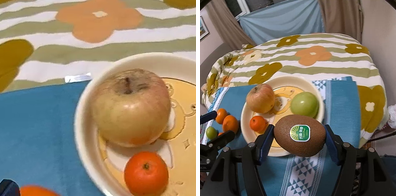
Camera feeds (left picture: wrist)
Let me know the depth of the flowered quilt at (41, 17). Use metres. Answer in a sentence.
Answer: From where the picture was taken, the flowered quilt at (41, 17) is about 0.690 m away.
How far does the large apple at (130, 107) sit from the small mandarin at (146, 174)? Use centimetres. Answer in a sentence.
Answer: The straight-line distance between the small mandarin at (146, 174) and the large apple at (130, 107) is 5.5 cm.
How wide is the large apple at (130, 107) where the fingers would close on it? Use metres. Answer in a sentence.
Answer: The large apple at (130, 107) is roughly 0.069 m across.
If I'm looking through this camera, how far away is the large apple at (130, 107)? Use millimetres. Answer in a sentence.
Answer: The large apple at (130, 107) is at a depth of 176 mm.
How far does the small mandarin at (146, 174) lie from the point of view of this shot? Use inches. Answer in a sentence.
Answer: The small mandarin at (146, 174) lies at roughly 6.9 in from the camera.
